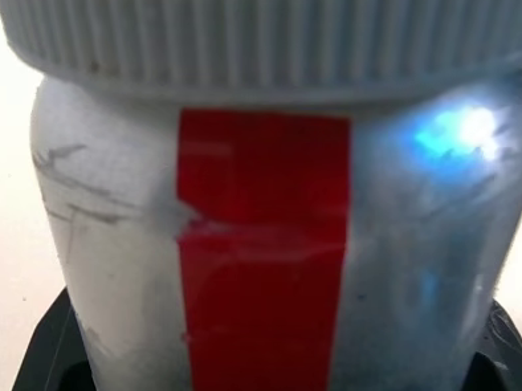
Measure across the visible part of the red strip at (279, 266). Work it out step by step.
Actual size ~ 1.7 cm
Edges: (181, 262), (342, 269)
Size in pixels = sqrt((342 - 181)**2 + (269 - 262)**2) = 161 px
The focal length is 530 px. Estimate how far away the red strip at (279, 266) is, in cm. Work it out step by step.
Depth = focal length * actual size / size in pixels = 530 * 1.7 / 161 = 5.6 cm
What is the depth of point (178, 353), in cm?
6.4
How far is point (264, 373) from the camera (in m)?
0.063
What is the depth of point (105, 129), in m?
0.056
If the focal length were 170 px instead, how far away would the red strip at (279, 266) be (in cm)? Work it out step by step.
Depth = focal length * actual size / size in pixels = 170 * 1.7 / 161 = 1.8 cm
